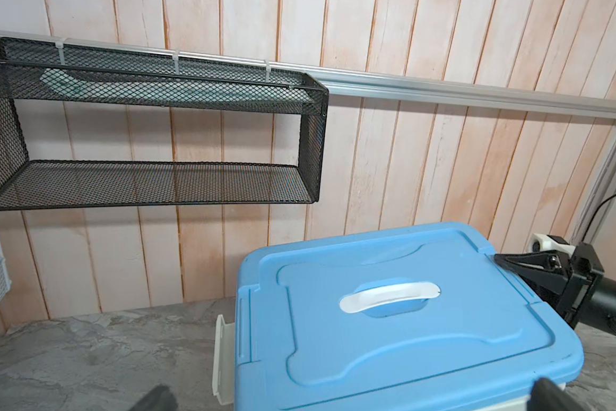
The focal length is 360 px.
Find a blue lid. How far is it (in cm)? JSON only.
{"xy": [391, 334], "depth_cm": 36.0}
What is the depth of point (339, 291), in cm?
40.8
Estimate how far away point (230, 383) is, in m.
0.340
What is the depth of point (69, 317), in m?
0.556
